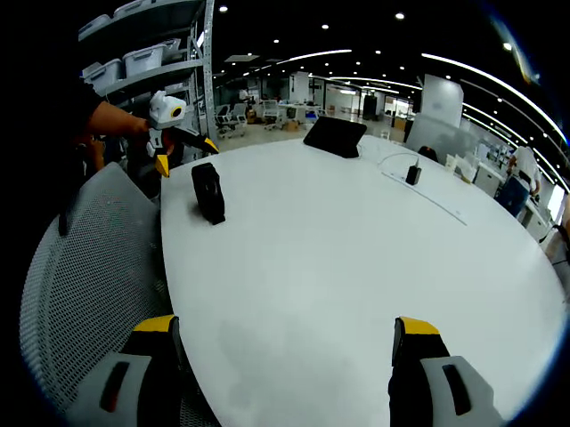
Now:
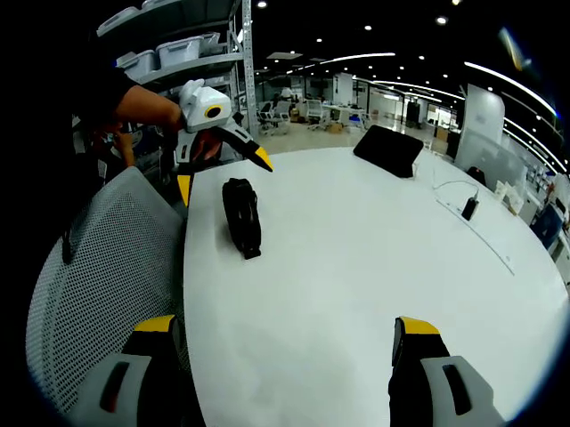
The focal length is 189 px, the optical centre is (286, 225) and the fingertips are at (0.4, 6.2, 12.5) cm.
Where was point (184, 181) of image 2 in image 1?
[163, 158]
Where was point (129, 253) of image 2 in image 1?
[113, 241]
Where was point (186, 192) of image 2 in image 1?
[165, 169]
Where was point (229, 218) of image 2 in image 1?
[197, 194]
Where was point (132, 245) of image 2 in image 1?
[115, 233]
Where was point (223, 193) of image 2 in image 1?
[192, 174]
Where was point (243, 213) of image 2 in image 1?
[209, 186]
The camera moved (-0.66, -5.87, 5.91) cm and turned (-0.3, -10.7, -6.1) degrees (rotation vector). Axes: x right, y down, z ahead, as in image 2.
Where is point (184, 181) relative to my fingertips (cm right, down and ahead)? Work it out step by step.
Same point in image 1: (163, 158)
Lens distortion: too large to triangulate
Depth ~ 25.2 cm
Right of the camera ~ -15.4 cm
Down from the camera ~ -6.8 cm
From the fingertips = (right, down, depth) - fingertips = (-15.4, -6.8, 25.2) - (0.4, 6.2, 12.5) = (-15.8, -13.0, 12.7) cm
Between the fingers? no
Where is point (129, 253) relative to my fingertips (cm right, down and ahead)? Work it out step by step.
Same point in image 1: (113, 241)
Lens distortion: too large to triangulate
Depth ~ 18.9 cm
Right of the camera ~ -21.2 cm
Down from the camera ~ 3.7 cm
From the fingertips = (right, down, depth) - fingertips = (-21.2, 3.7, 18.9) - (0.4, 6.2, 12.5) = (-21.6, -2.5, 6.4) cm
Between the fingers? no
